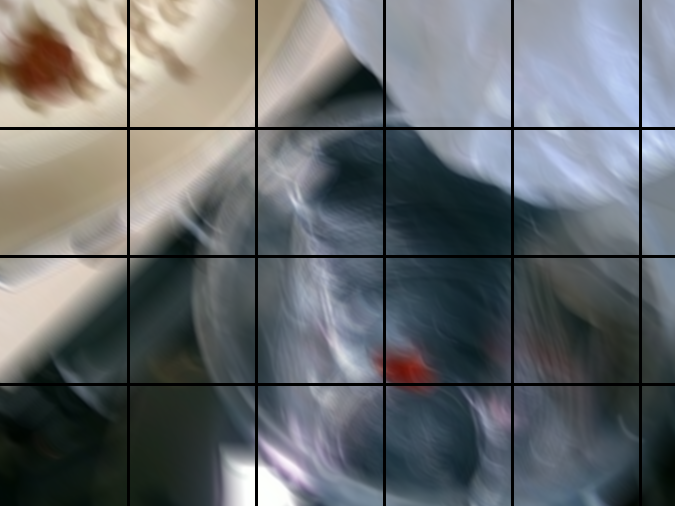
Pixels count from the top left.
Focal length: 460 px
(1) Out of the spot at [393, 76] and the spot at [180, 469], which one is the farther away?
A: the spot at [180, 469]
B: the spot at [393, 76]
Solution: B
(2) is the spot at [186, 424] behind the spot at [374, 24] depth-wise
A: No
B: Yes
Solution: A
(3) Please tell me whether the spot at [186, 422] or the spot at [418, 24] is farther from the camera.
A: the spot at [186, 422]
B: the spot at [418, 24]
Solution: B
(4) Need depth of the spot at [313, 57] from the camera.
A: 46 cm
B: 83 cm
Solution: A
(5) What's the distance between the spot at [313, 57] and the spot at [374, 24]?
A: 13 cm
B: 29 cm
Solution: B
